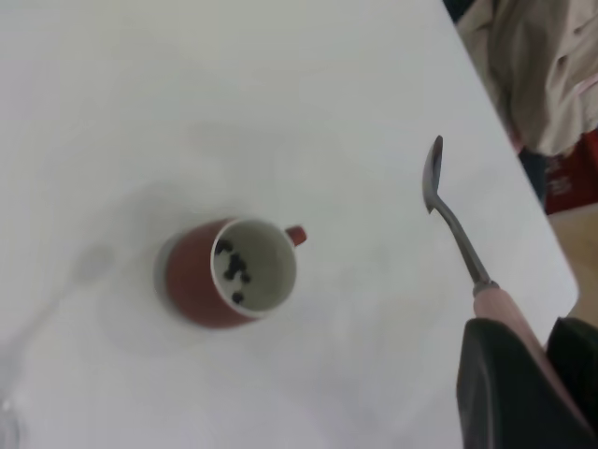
Pixel x=214, y=277 sits 411 mm from the camera.
The range from the camera to pixel x=561, y=377 is 110 mm.
Pixel x=92, y=296 is at a depth of 451 mm.
The depth of pixel x=517, y=21 is 1032 mm.
The distance between the lens and pixel x=115, y=285 is 462 mm.
Weighing pixel x=364, y=119 against pixel x=202, y=191 for camera distance, the nearer is pixel x=202, y=191.
Straight-line distance, pixel x=214, y=277 to pixel x=517, y=21: 866 mm.
